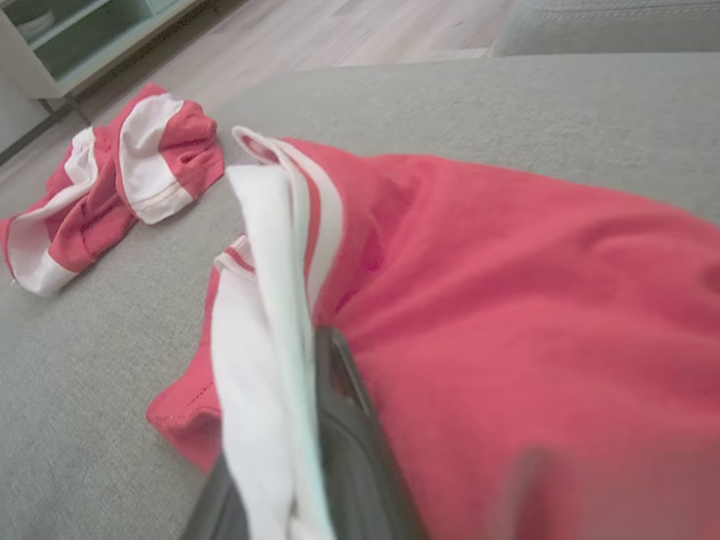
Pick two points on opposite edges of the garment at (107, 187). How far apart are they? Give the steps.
Actual size ≈ 17.7 cm
Endpoints: (5, 259), (207, 117)
Size in pixels = √((207 − 5)² + (259 − 117)²) = 247 px
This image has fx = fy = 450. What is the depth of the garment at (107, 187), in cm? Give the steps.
Depth = focal length × actual size / size in pixels = 450 × 17.7 / 247 = 32.2 cm
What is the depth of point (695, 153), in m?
0.18
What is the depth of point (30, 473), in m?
0.23
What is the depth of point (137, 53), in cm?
233.0
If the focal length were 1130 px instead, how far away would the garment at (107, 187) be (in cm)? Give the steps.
Depth = focal length × actual size / size in pixels = 1130 × 17.7 / 247 = 81.0 cm
